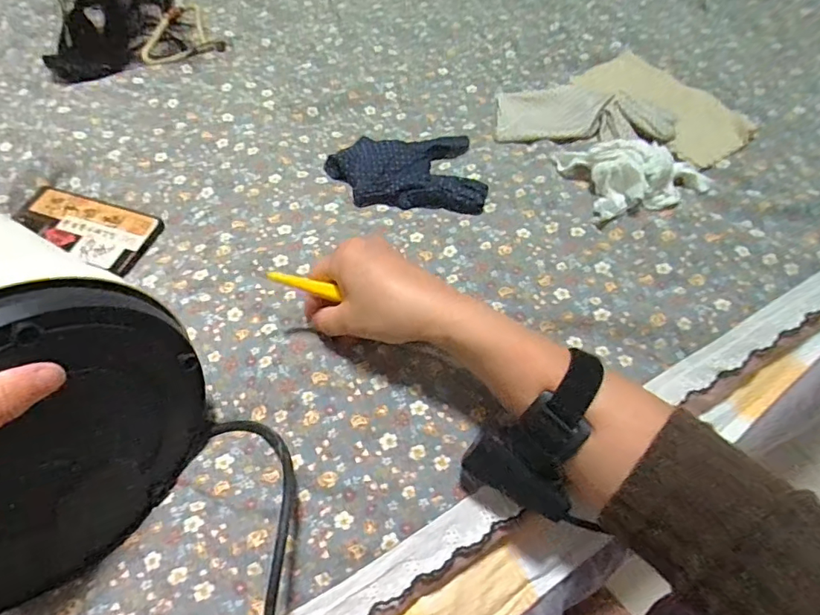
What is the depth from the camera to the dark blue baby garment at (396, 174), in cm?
49.4
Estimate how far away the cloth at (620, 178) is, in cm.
47.7
